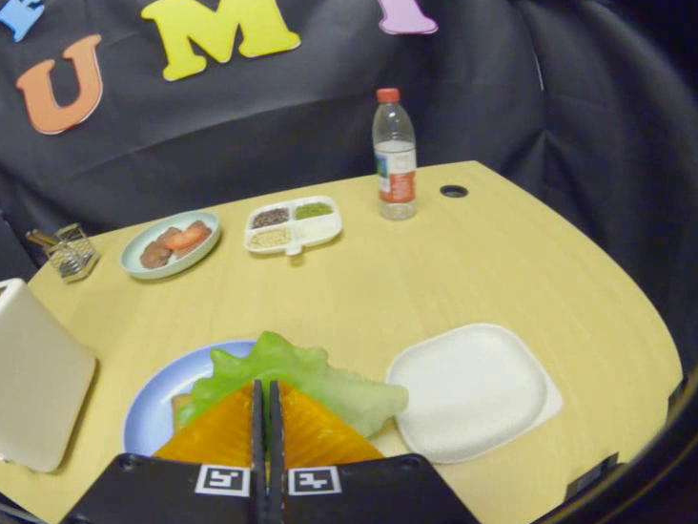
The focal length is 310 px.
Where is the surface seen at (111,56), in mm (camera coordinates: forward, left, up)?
(426, 571, 627)

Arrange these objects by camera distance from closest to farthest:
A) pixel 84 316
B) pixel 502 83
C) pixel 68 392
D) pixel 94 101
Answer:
pixel 68 392
pixel 84 316
pixel 94 101
pixel 502 83

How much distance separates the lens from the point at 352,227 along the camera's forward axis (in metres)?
0.503

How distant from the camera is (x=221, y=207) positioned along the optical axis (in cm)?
64.1

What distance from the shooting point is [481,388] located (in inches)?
9.26

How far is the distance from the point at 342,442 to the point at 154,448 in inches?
8.20

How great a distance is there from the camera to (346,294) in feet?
1.220

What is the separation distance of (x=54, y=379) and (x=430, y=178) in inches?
29.67

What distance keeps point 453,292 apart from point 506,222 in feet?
0.708

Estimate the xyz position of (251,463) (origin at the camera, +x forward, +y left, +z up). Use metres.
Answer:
(0.070, 0.025, -0.071)

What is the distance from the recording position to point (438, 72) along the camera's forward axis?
0.652 meters

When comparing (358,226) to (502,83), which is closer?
(358,226)

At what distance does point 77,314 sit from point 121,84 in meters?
0.664

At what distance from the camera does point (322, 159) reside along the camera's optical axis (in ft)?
2.466

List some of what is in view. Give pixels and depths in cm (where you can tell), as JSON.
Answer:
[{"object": "white tray", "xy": [472, 389], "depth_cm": 23.7}, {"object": "leafy greens", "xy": [298, 375]}, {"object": "pale green plate", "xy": [138, 268], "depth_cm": 45.1}, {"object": "clear water bottle", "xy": [394, 154]}, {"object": "toaster", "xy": [14, 378]}, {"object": "small wire rack", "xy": [71, 252]}]

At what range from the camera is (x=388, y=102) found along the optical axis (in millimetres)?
376

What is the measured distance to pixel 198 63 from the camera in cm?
52.9
